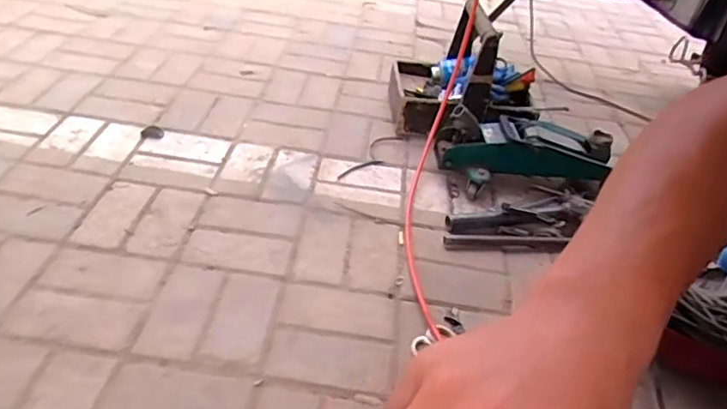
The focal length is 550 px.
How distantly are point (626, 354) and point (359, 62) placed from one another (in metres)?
1.411

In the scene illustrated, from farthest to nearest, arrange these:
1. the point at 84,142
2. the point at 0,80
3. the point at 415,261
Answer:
the point at 0,80 → the point at 84,142 → the point at 415,261

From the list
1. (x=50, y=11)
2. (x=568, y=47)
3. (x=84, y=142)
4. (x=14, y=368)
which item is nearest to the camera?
(x=14, y=368)

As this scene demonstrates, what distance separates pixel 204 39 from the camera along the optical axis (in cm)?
152.5

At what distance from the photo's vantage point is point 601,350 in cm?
22.7

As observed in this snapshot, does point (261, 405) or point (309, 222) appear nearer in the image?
point (261, 405)

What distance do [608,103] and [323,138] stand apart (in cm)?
83.8

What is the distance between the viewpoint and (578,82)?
1604 millimetres

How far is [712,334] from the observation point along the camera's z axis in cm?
78.3

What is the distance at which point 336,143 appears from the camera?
4.057 feet

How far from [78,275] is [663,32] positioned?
6.078ft

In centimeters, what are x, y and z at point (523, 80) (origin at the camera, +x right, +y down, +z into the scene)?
(37.9, -29.6, 130.4)

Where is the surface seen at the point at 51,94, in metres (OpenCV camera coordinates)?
(-0.719, -0.253, 1.254)

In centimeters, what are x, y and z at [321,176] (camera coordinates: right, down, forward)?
(-9.0, -6.1, 117.4)

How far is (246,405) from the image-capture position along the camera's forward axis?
77.3cm

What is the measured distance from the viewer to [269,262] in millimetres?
964

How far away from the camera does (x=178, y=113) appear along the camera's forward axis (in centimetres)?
128.4

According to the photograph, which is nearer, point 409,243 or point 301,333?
point 301,333

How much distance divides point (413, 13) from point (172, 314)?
1.346m

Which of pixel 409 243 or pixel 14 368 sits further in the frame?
pixel 409 243

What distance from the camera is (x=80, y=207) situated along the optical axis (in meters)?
1.015

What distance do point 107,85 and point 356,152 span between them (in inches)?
25.32

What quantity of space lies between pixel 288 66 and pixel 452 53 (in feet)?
1.474
